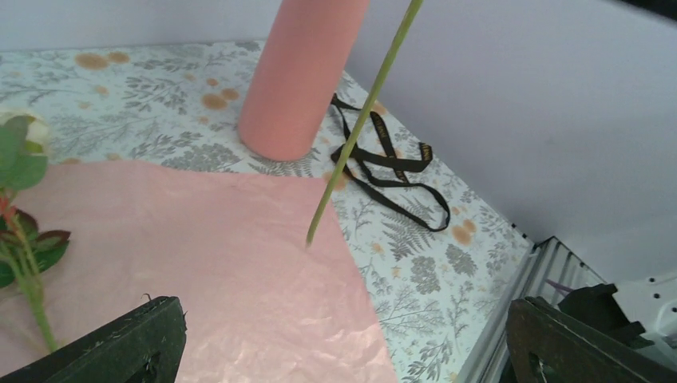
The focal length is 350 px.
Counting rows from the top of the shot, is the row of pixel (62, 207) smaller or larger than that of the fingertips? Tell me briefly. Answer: The row number is smaller for pixel (62, 207).
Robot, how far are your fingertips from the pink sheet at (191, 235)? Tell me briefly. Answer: approx 35.7 cm
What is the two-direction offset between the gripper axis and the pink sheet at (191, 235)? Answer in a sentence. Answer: Move the gripper 18.0 cm left and 14.7 cm down.
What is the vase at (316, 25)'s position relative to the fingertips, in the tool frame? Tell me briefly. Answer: 3.4 cm left, 7.6 cm up and 36.3 cm forward.
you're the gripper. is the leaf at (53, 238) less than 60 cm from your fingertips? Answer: yes
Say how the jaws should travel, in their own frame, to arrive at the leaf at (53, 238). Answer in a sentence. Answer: The TCP reaches the leaf at (53, 238) after a tool-frame translation of 28.2 cm left, 11.0 cm down and 20.4 cm forward.
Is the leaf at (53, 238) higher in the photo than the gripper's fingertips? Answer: Yes.
